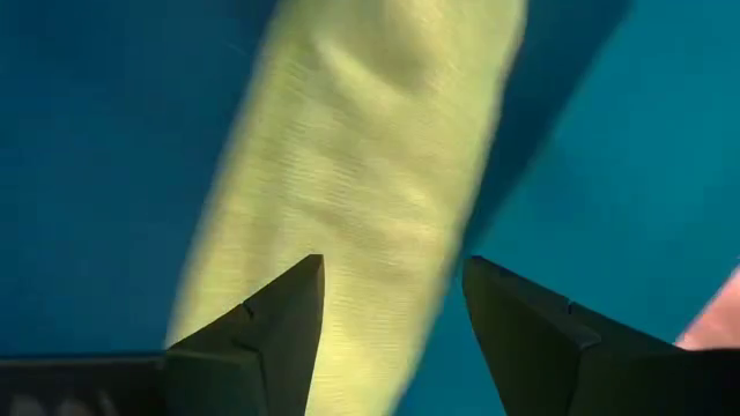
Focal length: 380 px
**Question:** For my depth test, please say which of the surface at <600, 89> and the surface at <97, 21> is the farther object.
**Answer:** the surface at <600, 89>

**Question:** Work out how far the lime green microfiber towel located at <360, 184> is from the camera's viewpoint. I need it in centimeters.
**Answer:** 12.7 cm

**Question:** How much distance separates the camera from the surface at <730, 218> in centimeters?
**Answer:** 14.6 cm

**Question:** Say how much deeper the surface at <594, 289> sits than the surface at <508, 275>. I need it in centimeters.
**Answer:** 6.3 cm

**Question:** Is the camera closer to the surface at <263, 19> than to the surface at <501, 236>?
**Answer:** yep

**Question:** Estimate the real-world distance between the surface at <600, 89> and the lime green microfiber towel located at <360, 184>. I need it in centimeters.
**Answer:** 8.8 cm

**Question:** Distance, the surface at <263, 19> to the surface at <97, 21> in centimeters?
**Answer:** 4.6 cm

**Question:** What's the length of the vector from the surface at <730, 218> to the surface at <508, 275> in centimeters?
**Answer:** 12.3 cm

